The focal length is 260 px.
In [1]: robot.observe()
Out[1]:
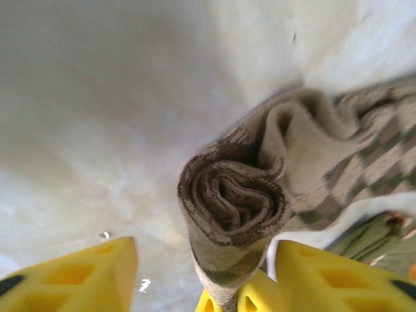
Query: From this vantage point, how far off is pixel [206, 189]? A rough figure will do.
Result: In camera coordinates, pixel [206, 189] has a depth of 9 cm.
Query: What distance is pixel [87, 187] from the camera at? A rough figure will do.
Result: The estimated depth of pixel [87, 187] from the camera is 9 cm.
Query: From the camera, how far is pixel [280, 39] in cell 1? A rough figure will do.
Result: From the lens, pixel [280, 39] in cell 1 is about 8 cm away.
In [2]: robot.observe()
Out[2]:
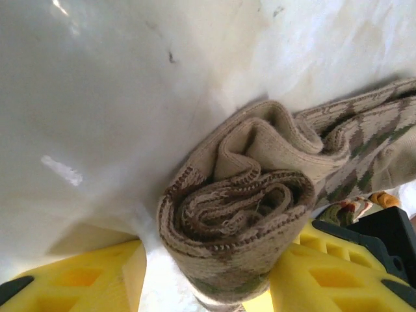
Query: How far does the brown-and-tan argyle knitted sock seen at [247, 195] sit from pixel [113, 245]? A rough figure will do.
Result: Pixel [113, 245] and the brown-and-tan argyle knitted sock seen at [247, 195] sit about 5 cm from each other.
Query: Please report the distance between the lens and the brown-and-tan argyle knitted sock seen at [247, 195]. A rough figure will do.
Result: The brown-and-tan argyle knitted sock seen at [247, 195] has a depth from the camera of 8 cm.
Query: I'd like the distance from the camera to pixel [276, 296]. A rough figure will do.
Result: From the viewpoint of this photo, pixel [276, 296] is 8 cm away.
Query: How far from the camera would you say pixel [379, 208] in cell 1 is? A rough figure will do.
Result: The camera sees pixel [379, 208] in cell 1 at a depth of 22 cm.
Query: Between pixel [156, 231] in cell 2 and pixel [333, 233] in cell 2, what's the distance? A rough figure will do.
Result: Taking depth into account, pixel [156, 231] in cell 2 and pixel [333, 233] in cell 2 are 9 cm apart.
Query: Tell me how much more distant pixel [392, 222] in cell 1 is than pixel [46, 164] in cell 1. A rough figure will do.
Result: The depth gap between pixel [46, 164] in cell 1 and the farther pixel [392, 222] in cell 1 is 14 cm.
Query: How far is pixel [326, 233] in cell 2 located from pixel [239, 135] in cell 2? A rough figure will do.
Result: Straight-line distance, pixel [326, 233] in cell 2 to pixel [239, 135] in cell 2: 8 cm.
